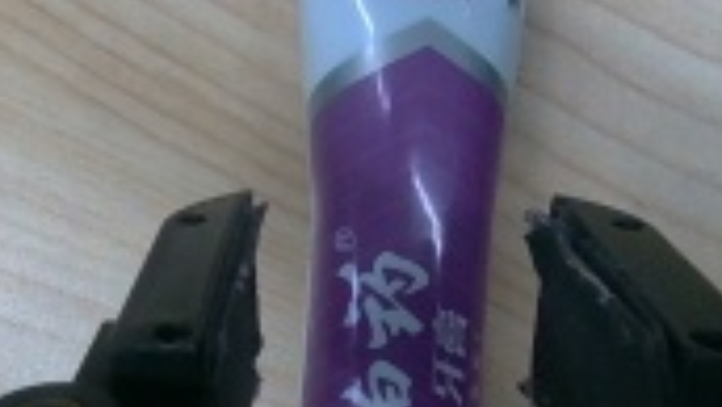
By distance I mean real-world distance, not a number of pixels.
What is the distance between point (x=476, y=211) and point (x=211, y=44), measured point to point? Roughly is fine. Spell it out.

Six centimetres

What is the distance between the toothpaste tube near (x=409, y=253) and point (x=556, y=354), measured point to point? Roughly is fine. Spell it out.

Four centimetres

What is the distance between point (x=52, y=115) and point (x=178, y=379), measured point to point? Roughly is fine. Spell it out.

Ten centimetres

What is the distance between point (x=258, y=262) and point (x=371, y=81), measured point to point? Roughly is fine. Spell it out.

Four centimetres

